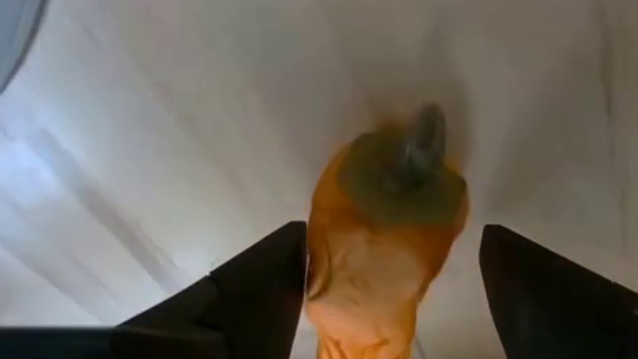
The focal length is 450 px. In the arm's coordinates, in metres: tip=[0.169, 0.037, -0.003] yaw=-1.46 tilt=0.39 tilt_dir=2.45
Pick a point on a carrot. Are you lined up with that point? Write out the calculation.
Carrot: pixel (376, 247)
Spot straight below the gripper: (396, 244)
Error right in the picture ≈ -0.001 m
Error up in the picture ≈ 0.014 m
Picture right, in the arm's axes = (cos(yaw), sin(yaw)) = (cos(-1.46), sin(-1.46)) = (0.111, -0.994)
Picture up, in the arm's axes = (-sin(yaw), cos(yaw)) = (0.994, 0.111)
Move = error right · picture right + error up · picture up = -0.001 · (0.111, -0.994) + 0.014 · (0.994, 0.111) = (0.014, 0.003) m
Target = tip + move = (0.169, 0.037) + (0.014, 0.003) = (0.183, 0.040) m
Length of the move = √(0.014² + 0.003²) = 0.014 m
Lined up (within 0.02 m)? 0.014 < 0.02, so yes
